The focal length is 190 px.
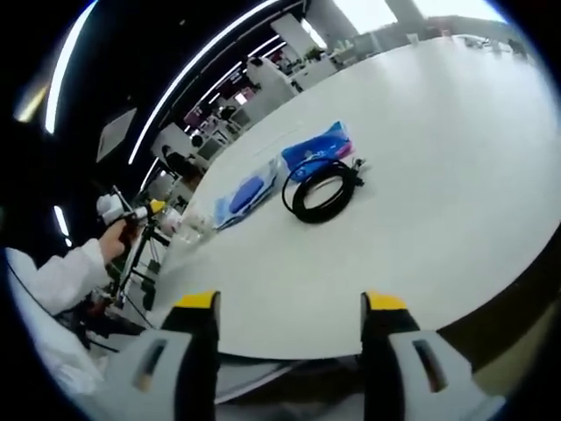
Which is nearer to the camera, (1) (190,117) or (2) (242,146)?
(2) (242,146)

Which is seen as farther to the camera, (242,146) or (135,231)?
(242,146)

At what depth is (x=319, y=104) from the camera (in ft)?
1.843

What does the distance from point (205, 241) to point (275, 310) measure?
1.067 feet

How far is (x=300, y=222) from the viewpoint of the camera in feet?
0.869

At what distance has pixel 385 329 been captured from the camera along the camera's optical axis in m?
0.064

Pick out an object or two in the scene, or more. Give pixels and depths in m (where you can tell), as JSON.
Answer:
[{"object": "coiled black cable", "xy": [321, 188]}, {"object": "white table", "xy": [456, 167]}, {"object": "blue packet", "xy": [317, 146], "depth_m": 0.332}, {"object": "blue disc", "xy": [245, 194], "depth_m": 0.409}]

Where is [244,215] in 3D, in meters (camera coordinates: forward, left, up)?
(0.378, 0.094, -0.004)

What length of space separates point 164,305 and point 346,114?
0.731m

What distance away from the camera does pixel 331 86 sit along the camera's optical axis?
645 mm

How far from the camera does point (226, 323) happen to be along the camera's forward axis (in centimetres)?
22.7

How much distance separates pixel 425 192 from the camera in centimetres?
16.1

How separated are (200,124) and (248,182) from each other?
3629 millimetres

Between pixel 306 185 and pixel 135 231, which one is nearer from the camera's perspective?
pixel 306 185

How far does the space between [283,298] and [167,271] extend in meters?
0.556

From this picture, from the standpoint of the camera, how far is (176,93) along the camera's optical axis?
358.3 cm

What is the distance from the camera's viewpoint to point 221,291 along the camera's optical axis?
0.920ft

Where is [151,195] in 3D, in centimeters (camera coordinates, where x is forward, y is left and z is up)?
(450.8, 425.9, 56.0)
